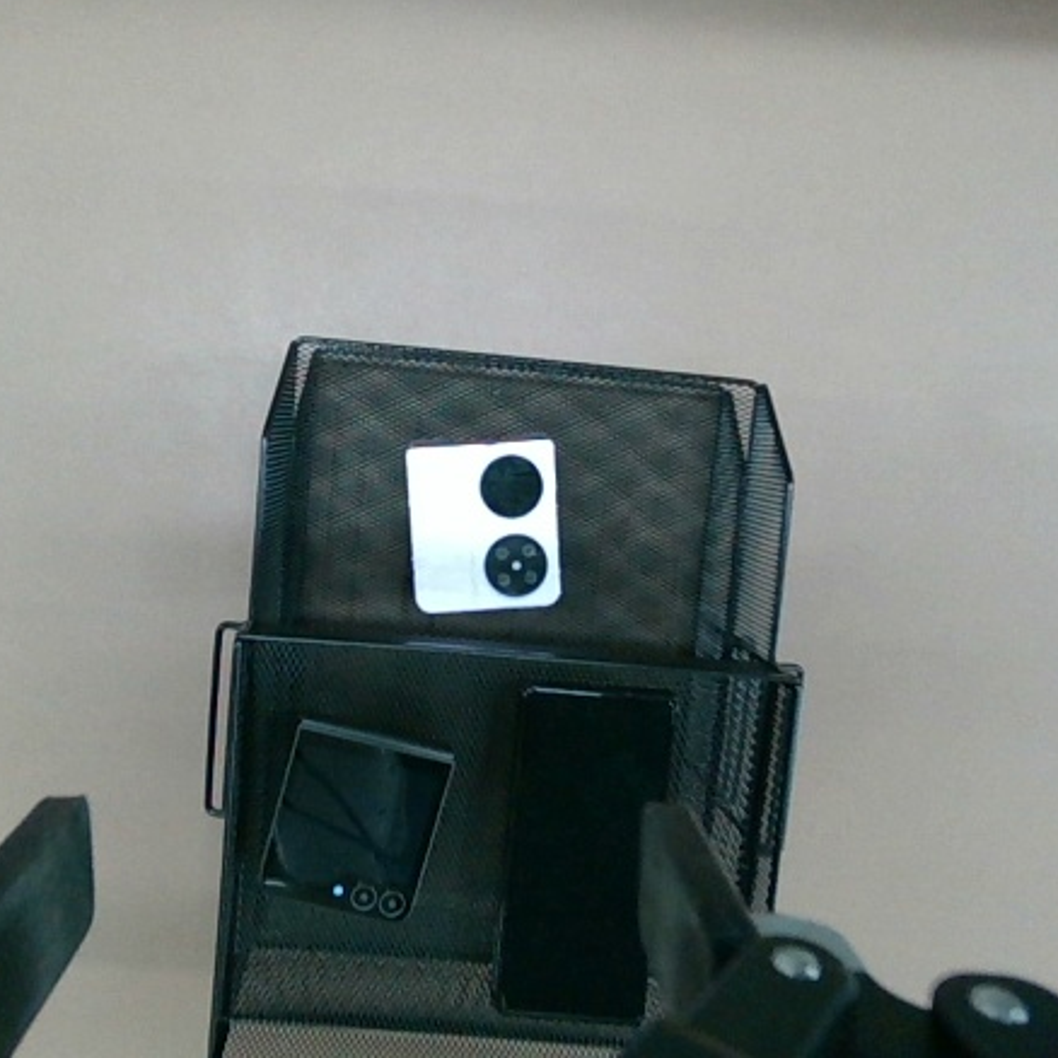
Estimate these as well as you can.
**If the photo were flipped upside down, which of the folded black phone at pixel (x=356, y=817) or the lilac phone at pixel (x=484, y=525) would end up nearer the bottom edge?**
the lilac phone

**What sign is the rack at pixel (x=757, y=624)'s horizontal offset from centre if leftward counts as positive, negative or positive?**
negative

**The arm must reach the folded black phone at pixel (x=356, y=817), starting from the long black phone at pixel (x=588, y=846); which direction across the image is that, left or right?**
left

**If this image had been mistakenly mirrored left-to-right, on which side of the folded black phone at pixel (x=356, y=817) would the long black phone at pixel (x=588, y=846) appear, left or right?**
left

**If a pan meant to centre the rack at pixel (x=757, y=624) went the right way but far too far, which edge of the view would the rack at pixel (x=757, y=624) drift toward, left or right?**
left

